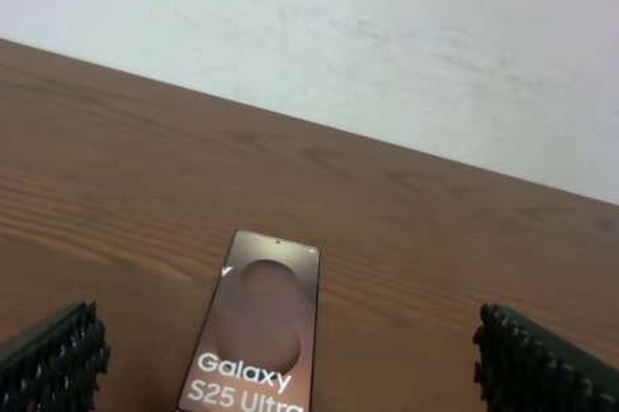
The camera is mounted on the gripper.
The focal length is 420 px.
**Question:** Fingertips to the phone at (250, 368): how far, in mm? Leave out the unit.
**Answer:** 187

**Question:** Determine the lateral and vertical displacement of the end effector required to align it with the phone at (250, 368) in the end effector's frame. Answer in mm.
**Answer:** 29 left / 148 down

